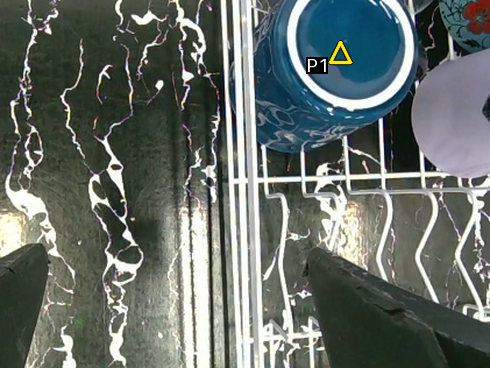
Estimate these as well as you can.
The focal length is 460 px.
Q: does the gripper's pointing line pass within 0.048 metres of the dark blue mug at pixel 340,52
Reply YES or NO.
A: NO.
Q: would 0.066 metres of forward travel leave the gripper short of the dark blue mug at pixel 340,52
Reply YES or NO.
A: YES.
